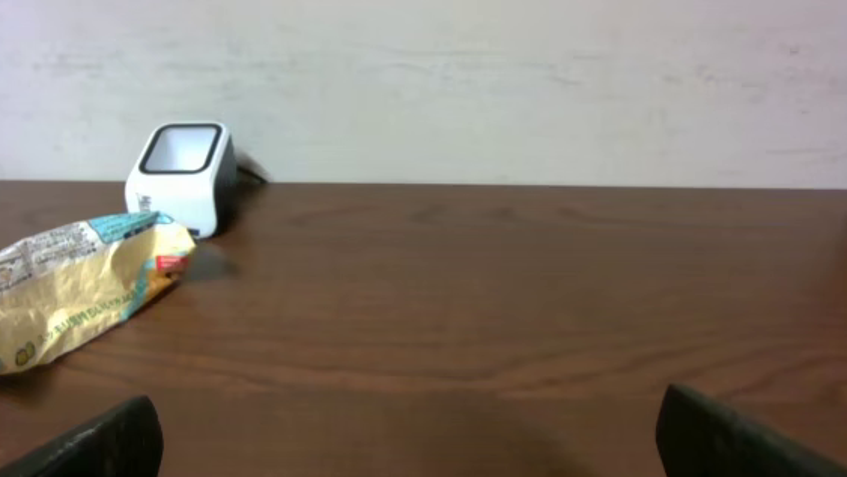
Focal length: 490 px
How far forward until the jaws are level with the large crinkled snack bag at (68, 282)?
Answer: 23.4 cm
Left or right of the gripper: the large crinkled snack bag?
Answer: Left
